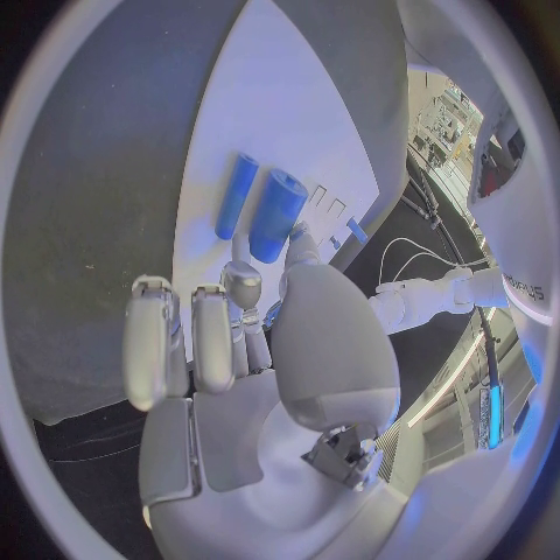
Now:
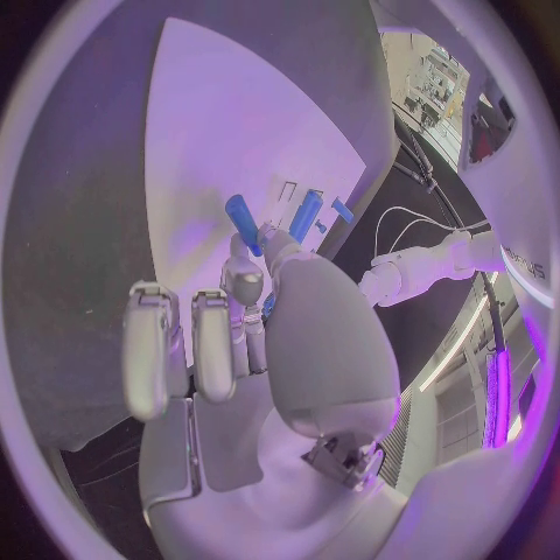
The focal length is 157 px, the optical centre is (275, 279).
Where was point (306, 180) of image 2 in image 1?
[333, 189]
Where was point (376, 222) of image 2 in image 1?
[382, 250]
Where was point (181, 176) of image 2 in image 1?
[230, 144]
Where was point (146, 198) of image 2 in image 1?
[190, 154]
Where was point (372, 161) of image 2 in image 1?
[385, 189]
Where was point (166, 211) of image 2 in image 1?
[206, 176]
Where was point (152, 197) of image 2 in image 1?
[197, 154]
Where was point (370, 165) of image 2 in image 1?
[383, 192]
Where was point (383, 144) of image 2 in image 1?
[396, 174]
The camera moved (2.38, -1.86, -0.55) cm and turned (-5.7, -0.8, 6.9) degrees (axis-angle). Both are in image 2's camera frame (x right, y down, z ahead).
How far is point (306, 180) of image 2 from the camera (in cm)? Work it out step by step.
Same point in image 1: (333, 189)
Lens distortion: too large to triangulate
Depth by eye ≈ 17.3 cm
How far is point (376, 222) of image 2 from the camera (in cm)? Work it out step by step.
Same point in image 1: (382, 250)
Lens distortion: too large to triangulate
Depth by eye ≈ 67.1 cm
